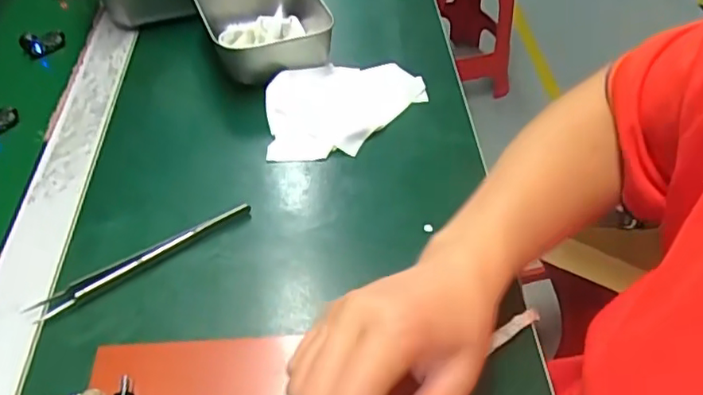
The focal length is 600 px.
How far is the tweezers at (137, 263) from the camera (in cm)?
38.8
